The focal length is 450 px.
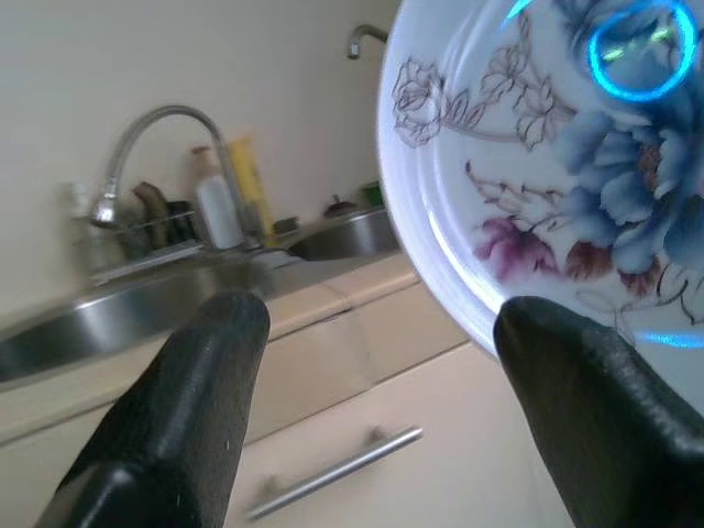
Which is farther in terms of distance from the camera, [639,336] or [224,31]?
[224,31]

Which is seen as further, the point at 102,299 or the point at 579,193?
the point at 102,299

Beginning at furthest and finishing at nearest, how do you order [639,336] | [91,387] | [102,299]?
1. [102,299]
2. [91,387]
3. [639,336]

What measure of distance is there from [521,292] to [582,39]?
8.9 centimetres

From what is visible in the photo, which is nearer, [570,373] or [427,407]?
[570,373]

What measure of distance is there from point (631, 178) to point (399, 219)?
0.264 ft

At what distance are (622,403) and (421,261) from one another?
0.376ft

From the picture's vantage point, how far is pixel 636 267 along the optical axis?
0.145 meters

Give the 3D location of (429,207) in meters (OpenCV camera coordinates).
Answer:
(0.030, -0.023, 0.182)

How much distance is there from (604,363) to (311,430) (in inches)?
13.85

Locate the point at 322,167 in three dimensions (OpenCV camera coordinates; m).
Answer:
(-0.067, -0.202, 0.936)

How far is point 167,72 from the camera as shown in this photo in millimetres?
833

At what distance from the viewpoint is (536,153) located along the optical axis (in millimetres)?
167

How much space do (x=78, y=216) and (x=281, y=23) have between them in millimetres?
520

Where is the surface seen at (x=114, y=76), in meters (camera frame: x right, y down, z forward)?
(-0.442, -0.347, 0.819)

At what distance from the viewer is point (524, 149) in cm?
16.9

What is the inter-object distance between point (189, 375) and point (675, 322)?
0.142 metres

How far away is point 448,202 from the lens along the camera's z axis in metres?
0.183

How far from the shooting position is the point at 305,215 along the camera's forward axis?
0.938 metres

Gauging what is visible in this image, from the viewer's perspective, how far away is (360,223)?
0.874 metres

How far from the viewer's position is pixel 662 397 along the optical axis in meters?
0.061

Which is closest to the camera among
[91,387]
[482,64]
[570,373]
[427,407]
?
[570,373]

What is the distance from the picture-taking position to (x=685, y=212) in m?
0.132
